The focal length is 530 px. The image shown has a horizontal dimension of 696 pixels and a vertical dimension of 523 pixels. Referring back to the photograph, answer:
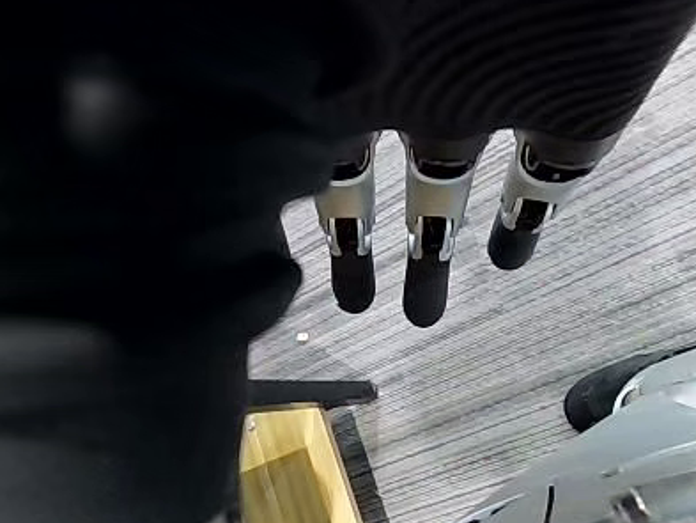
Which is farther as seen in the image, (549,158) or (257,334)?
(549,158)

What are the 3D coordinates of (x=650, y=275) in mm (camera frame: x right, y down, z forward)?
(282, 13, 478)

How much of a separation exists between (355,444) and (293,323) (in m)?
0.166

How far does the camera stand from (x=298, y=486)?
0.514 m

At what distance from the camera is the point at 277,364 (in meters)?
0.655

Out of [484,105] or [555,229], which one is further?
[555,229]

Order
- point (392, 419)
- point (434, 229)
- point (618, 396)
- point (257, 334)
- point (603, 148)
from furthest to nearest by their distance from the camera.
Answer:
point (392, 419) → point (618, 396) → point (434, 229) → point (603, 148) → point (257, 334)

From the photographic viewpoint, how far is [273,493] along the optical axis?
50.1 centimetres

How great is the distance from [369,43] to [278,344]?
0.620 m

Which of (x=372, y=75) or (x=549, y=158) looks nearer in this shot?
(x=372, y=75)

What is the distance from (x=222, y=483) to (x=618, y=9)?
7.3cm

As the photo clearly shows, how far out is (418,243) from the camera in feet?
0.570

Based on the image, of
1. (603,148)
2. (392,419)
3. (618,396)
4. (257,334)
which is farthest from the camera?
(392,419)

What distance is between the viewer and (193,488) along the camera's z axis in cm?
5.8

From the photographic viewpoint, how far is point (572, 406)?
0.483m

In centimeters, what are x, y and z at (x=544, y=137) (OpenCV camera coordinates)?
(4.1, -2.5, 11.1)

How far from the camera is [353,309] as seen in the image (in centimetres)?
19.3

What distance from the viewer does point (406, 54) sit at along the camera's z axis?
0.220 ft

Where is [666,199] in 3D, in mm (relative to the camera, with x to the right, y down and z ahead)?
(296, -57, 486)

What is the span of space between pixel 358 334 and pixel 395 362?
5.7 cm

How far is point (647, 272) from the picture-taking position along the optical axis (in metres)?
0.480

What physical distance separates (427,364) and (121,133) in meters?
0.541

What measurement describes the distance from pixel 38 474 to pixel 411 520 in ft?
1.837
